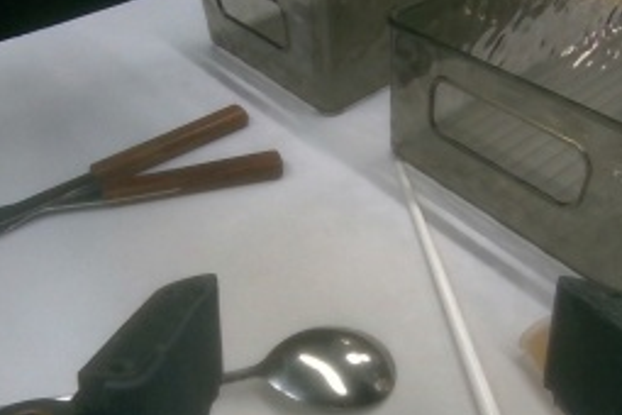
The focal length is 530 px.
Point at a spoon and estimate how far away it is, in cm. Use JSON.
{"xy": [328, 369], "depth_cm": 20.6}
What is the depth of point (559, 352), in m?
0.097
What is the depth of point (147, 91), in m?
0.367
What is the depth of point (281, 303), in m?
0.237
